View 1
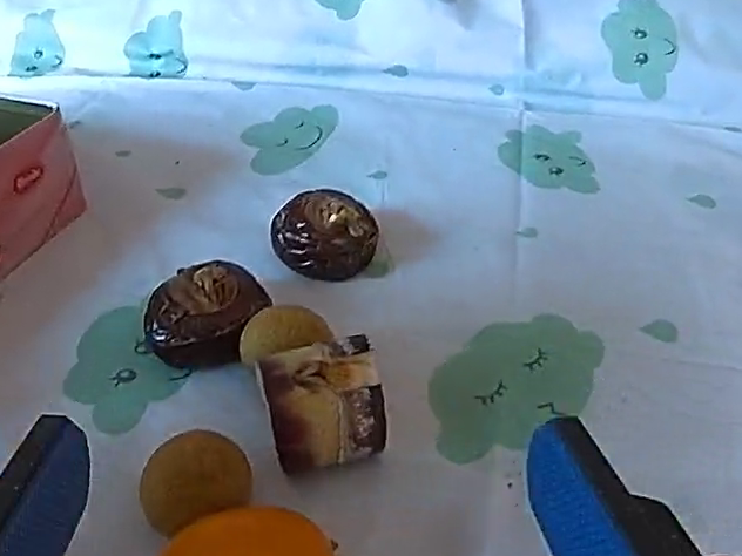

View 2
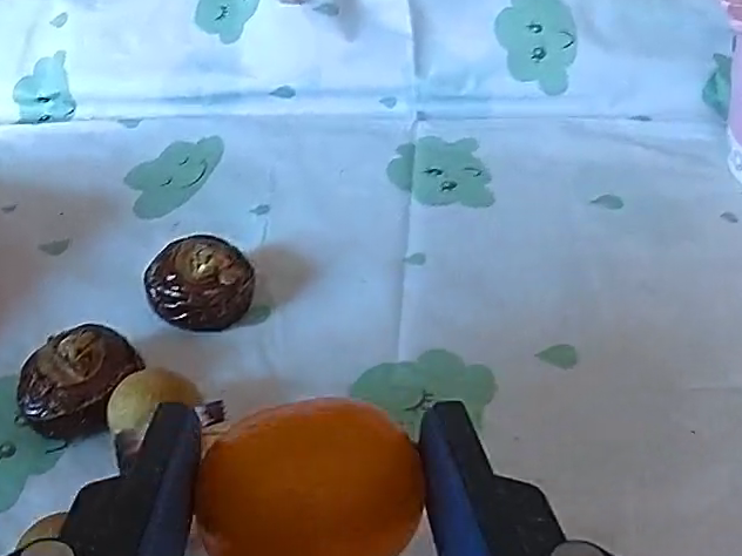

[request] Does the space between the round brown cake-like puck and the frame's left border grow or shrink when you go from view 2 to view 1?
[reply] grow
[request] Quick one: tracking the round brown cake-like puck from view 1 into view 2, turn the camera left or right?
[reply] left
